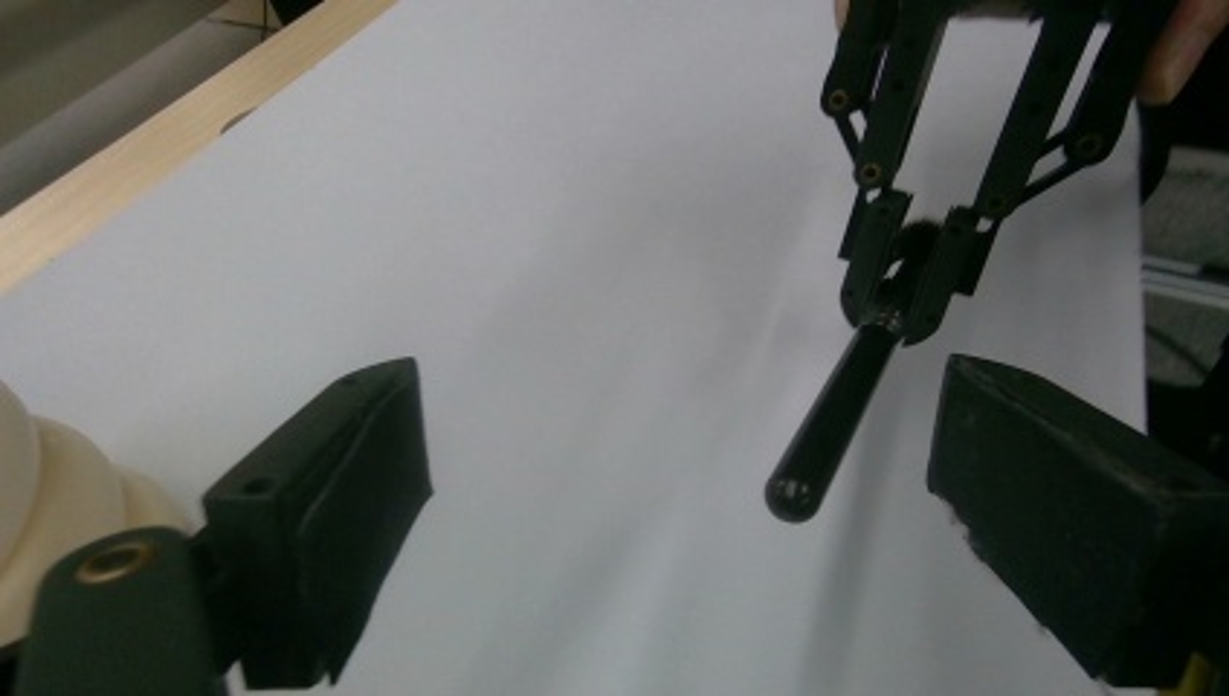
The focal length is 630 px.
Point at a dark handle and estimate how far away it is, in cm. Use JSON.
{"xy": [801, 482], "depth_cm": 13.0}
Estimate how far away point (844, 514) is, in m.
0.219
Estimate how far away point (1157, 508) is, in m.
0.061
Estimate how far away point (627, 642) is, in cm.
19.8
